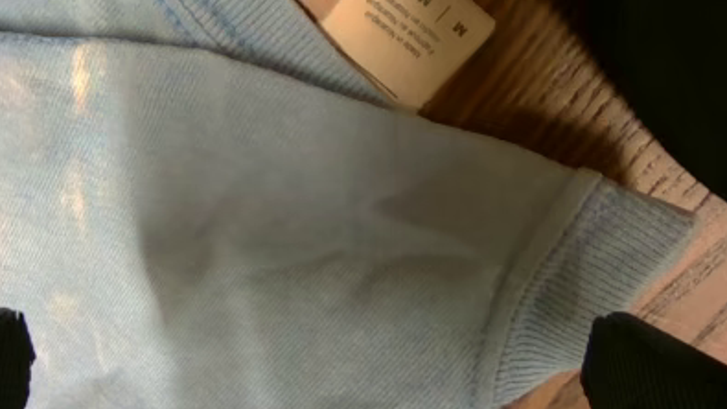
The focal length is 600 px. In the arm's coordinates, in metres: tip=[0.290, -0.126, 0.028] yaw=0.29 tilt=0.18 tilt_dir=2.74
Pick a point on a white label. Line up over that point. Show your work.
White label: pixel (409, 26)
Spot straight below the gripper: (331, 232)
Error right in the picture: about 0.014 m
Error up in the picture: about 0.045 m
Picture right, in the arm's axes = (cos(yaw), sin(yaw)) = (cos(0.29), sin(0.29)) = (0.958, 0.286)
Picture up, in the arm's axes = (-sin(yaw), cos(yaw)) = (-0.286, 0.958)
Move = error right * picture right + error up * picture up = 0.014 * (0.958, 0.286) + 0.045 * (-0.286, 0.958) = (0.001, 0.047) m
Goal = tip + move = (0.290, -0.126) + (0.001, 0.047) = (0.291, -0.079) m
Distance to move = sqrt(0.001^2 + 0.047^2) = 0.047 m
Lined up to begin with (within 0.02 m)? 0.047 >= 0.02, so no
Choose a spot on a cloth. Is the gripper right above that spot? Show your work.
Cloth: pixel (94, 151)
Spot straight below the gripper: (331, 232)
Error right in the picture: about -0.053 m
Error up in the picture: about 0.015 m
Picture right, in the arm's axes = (cos(yaw), sin(yaw)) = (cos(0.29), sin(0.29)) = (0.958, 0.286)
Picture up, in the arm's axes = (-sin(yaw), cos(yaw)) = (-0.286, 0.958)
Move = error right * picture right + error up * picture up = -0.053 * (0.958, 0.286) + 0.015 * (-0.286, 0.958) = (-0.055, -0.001) m
Goal = tip + move = (0.290, -0.126) + (-0.055, -0.001) = (0.235, -0.127) m
Distance to move = sqrt((-0.055)^2 + (-0.001)^2) = 0.055 m
Lined up (within 0.02 m)? 0.055 >= 0.02, so no
